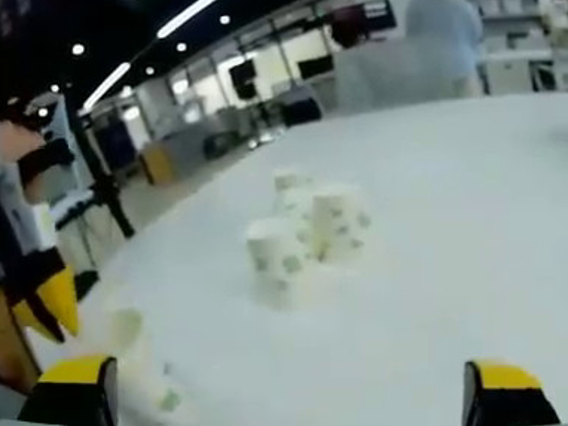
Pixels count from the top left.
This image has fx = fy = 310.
> i need the depth for the spot at pixel (467, 206)
A: 0.674 m
B: 0.355 m
B
> Looking at this photo, what's the depth of the spot at pixel (168, 107)?
A: 24.904 m
B: 11.329 m
C: 5.154 m
D: 54.742 m
C
> In this image, which is closer: the spot at pixel (171, 105) or the spot at pixel (342, 320)?
A: the spot at pixel (171, 105)
B: the spot at pixel (342, 320)
B
